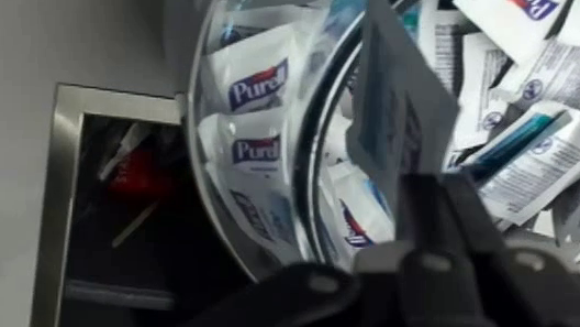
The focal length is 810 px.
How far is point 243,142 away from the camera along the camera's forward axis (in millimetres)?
313

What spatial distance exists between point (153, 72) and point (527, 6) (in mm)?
256

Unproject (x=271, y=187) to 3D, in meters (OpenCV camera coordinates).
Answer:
(-0.007, 0.009, 0.306)

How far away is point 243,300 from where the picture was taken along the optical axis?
117mm

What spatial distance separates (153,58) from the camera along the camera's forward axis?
48.3 centimetres

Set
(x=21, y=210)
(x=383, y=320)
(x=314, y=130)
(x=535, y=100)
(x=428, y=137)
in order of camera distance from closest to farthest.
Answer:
(x=383, y=320) → (x=428, y=137) → (x=314, y=130) → (x=535, y=100) → (x=21, y=210)

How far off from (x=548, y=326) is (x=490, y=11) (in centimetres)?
20.3

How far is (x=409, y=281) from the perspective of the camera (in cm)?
12.3

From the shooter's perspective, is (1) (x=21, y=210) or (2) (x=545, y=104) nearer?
(2) (x=545, y=104)

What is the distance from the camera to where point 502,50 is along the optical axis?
30.1cm

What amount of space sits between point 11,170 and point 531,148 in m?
0.315

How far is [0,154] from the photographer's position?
0.489m

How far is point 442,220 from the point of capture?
0.146 m

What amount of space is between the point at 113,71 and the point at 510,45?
26.0 centimetres

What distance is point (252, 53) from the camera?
30.4 centimetres

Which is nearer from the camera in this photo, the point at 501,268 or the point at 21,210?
the point at 501,268

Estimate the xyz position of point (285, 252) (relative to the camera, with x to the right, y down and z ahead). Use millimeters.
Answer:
(-2, 34, 307)

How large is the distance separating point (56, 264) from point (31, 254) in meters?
0.017

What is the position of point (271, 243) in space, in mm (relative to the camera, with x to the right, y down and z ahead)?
(-7, 31, 315)

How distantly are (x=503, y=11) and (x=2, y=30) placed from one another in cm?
29.3

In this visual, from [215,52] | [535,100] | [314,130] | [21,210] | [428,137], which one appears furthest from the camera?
[21,210]

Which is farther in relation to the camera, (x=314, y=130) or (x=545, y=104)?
(x=545, y=104)

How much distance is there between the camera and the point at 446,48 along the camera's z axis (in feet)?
1.013
